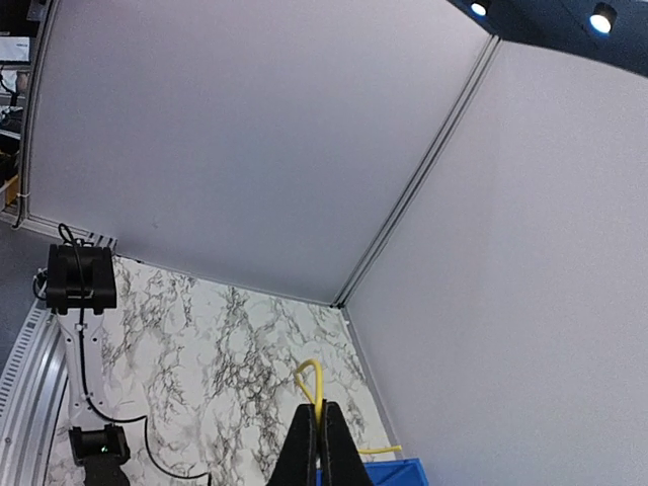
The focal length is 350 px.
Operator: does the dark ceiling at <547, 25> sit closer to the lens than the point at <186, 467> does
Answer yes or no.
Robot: no
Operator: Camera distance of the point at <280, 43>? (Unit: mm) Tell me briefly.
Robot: Maybe 695 millimetres.
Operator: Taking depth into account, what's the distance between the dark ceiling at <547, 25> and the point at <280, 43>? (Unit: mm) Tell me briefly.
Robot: Close to 4583 millimetres.
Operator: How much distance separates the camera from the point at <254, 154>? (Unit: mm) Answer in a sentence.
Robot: The point at <254, 154> sits about 836 millimetres away.
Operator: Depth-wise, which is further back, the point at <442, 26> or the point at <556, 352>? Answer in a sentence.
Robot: It would be the point at <442, 26>.
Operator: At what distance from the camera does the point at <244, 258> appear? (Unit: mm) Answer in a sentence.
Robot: Its depth is about 1004 millimetres.
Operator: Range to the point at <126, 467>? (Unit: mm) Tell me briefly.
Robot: About 432 millimetres.
